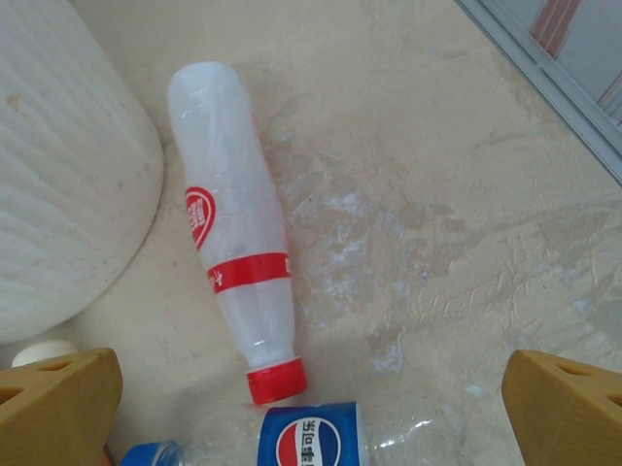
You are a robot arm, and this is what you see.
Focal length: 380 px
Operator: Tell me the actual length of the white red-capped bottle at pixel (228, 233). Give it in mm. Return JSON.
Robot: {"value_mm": 202}
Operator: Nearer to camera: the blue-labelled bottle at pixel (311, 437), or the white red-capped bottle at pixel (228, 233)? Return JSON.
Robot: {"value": "blue-labelled bottle"}
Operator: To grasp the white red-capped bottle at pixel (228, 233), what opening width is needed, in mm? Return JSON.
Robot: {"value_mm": 52}
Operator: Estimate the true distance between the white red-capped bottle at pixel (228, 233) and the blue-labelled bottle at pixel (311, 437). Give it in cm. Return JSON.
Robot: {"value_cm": 10.6}
